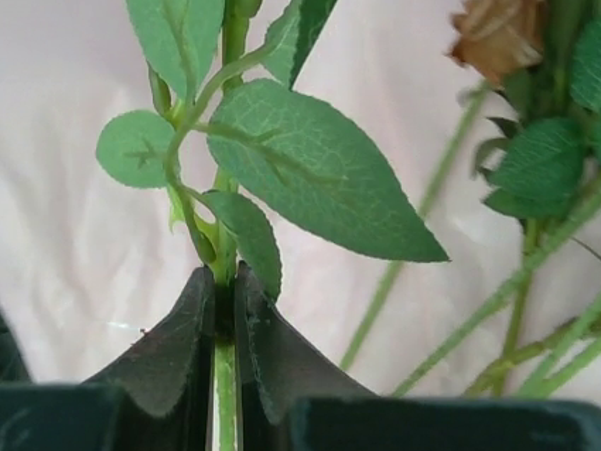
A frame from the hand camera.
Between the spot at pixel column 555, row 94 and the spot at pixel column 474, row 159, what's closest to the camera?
The spot at pixel column 555, row 94 is nearer.

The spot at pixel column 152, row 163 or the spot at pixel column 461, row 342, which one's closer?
It looks like the spot at pixel column 152, row 163 is nearer.

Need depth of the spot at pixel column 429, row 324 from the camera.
The camera is 30.4 centimetres from the spot at pixel column 429, row 324.

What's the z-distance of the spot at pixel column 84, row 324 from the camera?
It's 33.5 centimetres away.

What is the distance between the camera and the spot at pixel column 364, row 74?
That's 33.3 centimetres.

